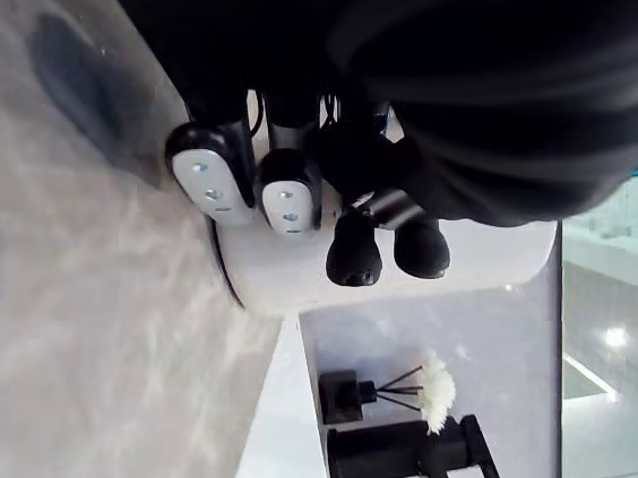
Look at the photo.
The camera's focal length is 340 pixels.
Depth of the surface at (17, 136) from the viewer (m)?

around 0.072 m

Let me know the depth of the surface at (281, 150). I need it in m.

around 0.094 m

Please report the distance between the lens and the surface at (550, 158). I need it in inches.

around 2.0 in

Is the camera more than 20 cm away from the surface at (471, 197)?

no

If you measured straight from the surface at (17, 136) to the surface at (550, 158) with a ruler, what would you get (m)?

around 0.097 m

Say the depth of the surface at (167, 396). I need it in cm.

around 11.0 cm

